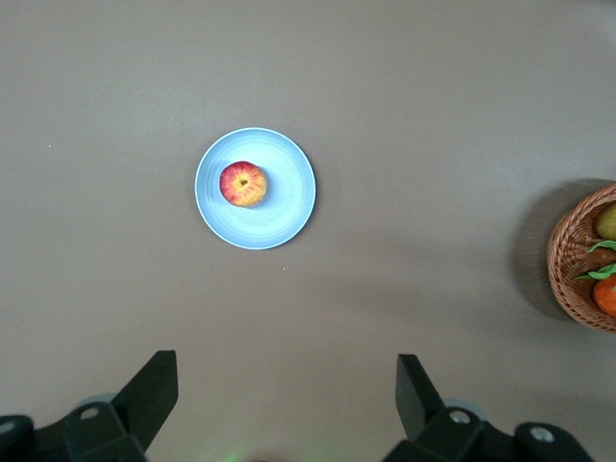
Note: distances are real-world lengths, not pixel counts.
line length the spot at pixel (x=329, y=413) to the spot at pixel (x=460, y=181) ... 483 mm
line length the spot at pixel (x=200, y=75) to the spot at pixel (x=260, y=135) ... 142 mm
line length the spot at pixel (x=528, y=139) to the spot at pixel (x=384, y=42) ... 286 mm
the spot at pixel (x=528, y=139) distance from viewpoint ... 614 mm
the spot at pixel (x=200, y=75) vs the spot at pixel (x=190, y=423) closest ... the spot at pixel (x=200, y=75)
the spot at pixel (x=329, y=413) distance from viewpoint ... 698 mm
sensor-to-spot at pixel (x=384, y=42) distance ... 600 mm
